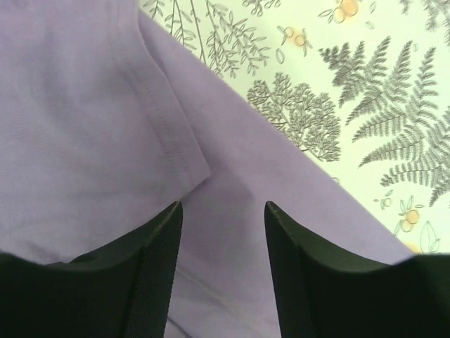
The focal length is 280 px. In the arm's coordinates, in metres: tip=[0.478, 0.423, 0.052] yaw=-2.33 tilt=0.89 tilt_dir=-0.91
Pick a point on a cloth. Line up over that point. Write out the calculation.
Cloth: at (119, 127)
Going straight down, the gripper lands at: (216, 202)
Gap right in the image ≈ -0.058 m
Gap up in the image ≈ 0.045 m
Image right, in the arm's axes = (cos(yaw), sin(yaw)) = (cos(-2.33), sin(-2.33)) = (-0.688, -0.725)
Image up, in the arm's axes = (-sin(yaw), cos(yaw)) = (0.725, -0.688)
Move = gap right × image right + gap up × image up = -0.058 × (-0.688, -0.725) + 0.045 × (0.725, -0.688) = (0.073, 0.011) m
Goal = tip + move = (0.478, 0.423) + (0.073, 0.011) = (0.551, 0.434) m
Distance to move = √(0.073² + 0.011²) = 0.074 m
Lined up already (within 0.02 m)? 0.074 ≥ 0.02, so no
